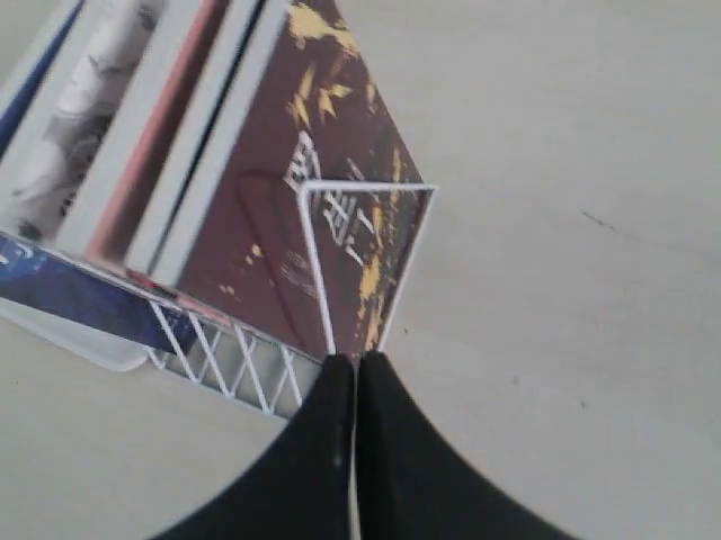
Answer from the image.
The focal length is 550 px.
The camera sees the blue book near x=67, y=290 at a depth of 27.8 centimeters.
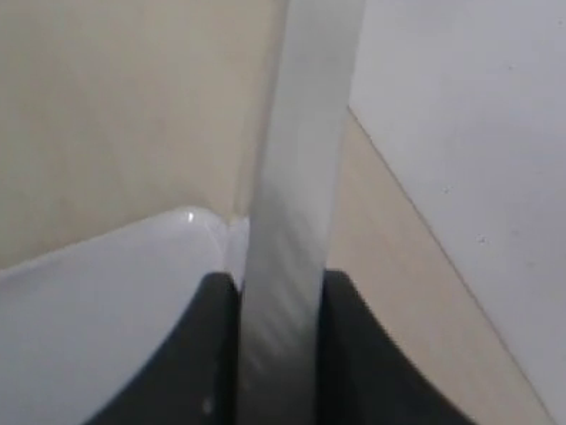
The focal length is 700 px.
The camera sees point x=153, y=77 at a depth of 63.0 centimeters.
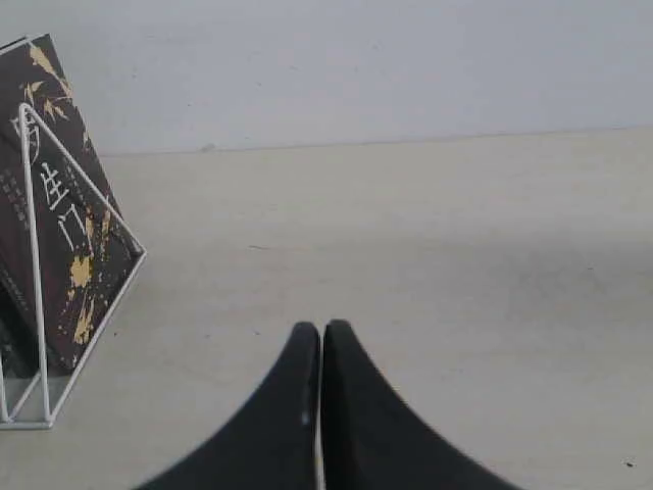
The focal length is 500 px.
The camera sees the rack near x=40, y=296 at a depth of 33.1 centimeters.
